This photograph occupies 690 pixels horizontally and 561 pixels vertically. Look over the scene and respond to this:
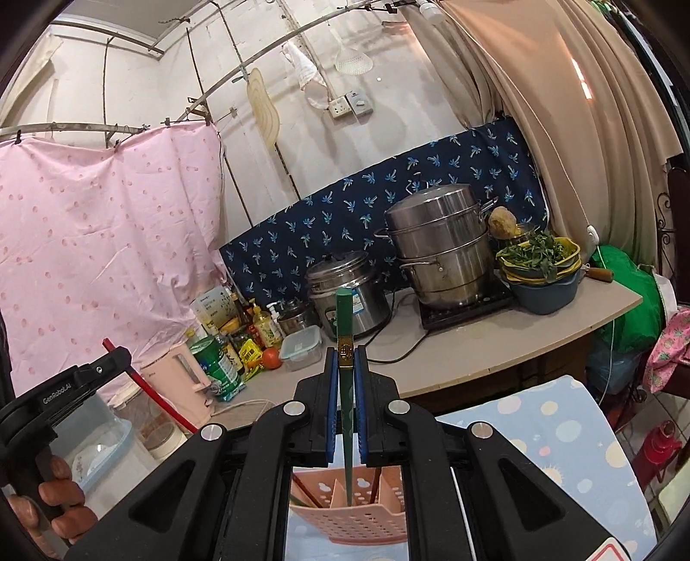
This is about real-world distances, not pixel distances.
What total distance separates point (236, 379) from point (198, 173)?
3.075 feet

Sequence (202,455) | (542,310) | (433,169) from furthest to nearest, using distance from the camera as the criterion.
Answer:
(433,169)
(542,310)
(202,455)

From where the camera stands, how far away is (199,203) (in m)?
1.052

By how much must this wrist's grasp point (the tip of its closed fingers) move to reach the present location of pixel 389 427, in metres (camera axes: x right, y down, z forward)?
(0.012, 0.005, -0.056)

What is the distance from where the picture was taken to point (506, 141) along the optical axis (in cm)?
77.4

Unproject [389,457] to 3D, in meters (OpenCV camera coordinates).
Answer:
(0.012, 0.048, 0.065)

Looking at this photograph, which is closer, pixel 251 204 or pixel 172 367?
pixel 172 367

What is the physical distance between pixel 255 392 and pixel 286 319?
0.358 meters

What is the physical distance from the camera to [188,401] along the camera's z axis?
629 mm

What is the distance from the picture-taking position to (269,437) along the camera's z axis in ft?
0.209

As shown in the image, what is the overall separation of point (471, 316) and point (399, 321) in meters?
0.270

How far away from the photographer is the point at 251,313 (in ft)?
3.662

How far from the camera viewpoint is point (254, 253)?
1.186 metres

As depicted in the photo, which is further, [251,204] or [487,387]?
[251,204]

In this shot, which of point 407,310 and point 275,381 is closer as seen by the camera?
point 275,381

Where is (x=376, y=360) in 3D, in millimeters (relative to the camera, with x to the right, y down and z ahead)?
(80, 191, 708)

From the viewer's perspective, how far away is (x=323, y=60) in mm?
911

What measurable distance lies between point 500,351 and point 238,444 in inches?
23.74

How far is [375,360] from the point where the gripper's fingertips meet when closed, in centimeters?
60.4

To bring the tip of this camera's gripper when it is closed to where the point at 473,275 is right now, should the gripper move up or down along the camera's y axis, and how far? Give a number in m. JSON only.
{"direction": "up", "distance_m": 0.076}

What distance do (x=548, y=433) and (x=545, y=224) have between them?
0.770 metres

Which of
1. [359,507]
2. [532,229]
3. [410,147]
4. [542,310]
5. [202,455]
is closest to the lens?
[202,455]

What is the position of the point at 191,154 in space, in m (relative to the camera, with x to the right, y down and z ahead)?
(-0.732, -0.639, 0.984)

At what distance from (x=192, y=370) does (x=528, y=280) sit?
92.2 centimetres

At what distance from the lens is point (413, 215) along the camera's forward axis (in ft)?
2.149

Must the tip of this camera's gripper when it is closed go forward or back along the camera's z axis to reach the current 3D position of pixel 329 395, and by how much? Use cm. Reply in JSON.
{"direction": "back", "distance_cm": 4.1}

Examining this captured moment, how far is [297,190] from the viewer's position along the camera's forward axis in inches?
45.45
